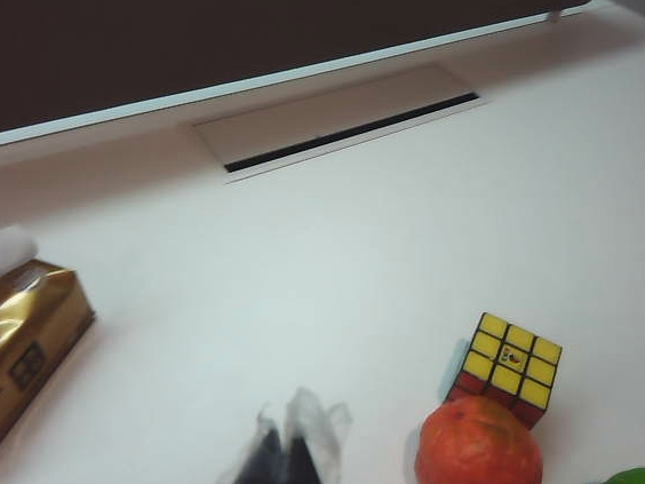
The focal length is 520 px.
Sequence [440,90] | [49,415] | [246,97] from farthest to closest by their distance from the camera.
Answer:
[440,90]
[246,97]
[49,415]

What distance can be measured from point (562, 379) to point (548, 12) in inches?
27.57

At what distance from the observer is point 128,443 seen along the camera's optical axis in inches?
13.63

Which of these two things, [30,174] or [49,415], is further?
[30,174]

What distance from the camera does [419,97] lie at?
2.234ft

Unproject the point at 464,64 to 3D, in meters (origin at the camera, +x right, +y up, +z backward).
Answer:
(0.208, 0.259, -0.758)

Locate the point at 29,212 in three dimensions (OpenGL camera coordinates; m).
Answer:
(-0.265, 0.027, -0.478)

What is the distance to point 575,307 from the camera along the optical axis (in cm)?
46.0

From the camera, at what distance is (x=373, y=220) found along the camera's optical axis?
0.514 meters

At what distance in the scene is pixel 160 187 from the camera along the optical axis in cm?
51.8

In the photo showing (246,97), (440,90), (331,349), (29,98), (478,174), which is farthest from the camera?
(440,90)

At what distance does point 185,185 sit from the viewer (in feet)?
1.714

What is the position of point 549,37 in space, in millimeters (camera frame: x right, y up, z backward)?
(373, 337, -852)

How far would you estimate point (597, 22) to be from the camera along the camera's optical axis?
920mm

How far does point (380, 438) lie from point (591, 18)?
35.25 inches

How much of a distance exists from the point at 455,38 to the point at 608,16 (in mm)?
356

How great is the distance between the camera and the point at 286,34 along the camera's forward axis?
2.036 feet

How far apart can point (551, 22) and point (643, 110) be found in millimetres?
270

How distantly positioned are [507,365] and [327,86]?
452mm

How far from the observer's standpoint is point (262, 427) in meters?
0.361

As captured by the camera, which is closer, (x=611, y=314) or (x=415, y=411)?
(x=415, y=411)

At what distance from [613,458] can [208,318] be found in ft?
1.039

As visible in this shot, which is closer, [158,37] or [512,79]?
[158,37]
